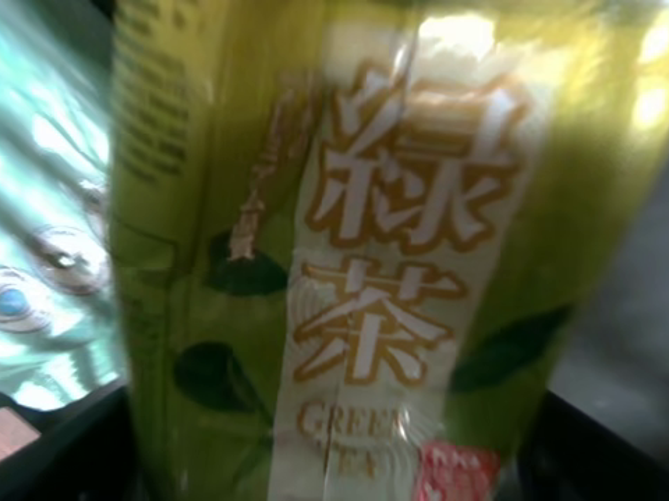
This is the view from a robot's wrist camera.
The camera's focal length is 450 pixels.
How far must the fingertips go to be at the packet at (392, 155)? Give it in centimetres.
6.2 cm
